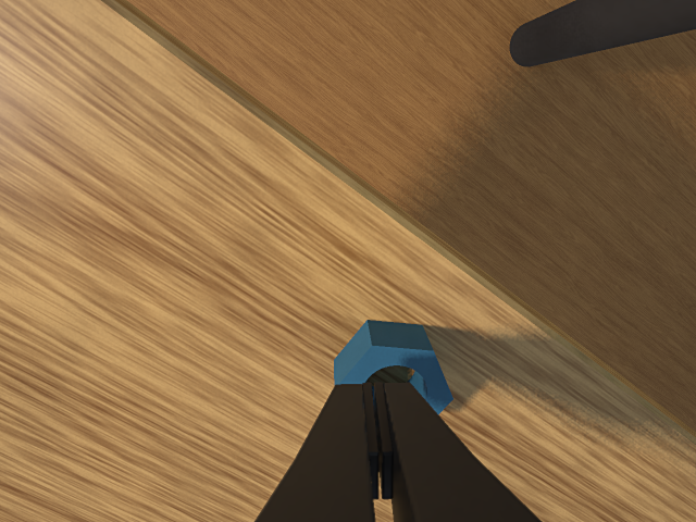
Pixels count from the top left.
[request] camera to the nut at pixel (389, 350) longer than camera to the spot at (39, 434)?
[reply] no
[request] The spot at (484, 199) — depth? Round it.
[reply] approximately 107 centimeters
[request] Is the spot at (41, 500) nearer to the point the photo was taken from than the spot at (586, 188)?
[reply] yes
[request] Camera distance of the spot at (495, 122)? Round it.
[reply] approximately 101 centimeters
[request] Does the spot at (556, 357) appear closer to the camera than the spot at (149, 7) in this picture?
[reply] yes
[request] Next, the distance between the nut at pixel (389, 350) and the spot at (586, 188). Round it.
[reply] approximately 112 centimeters
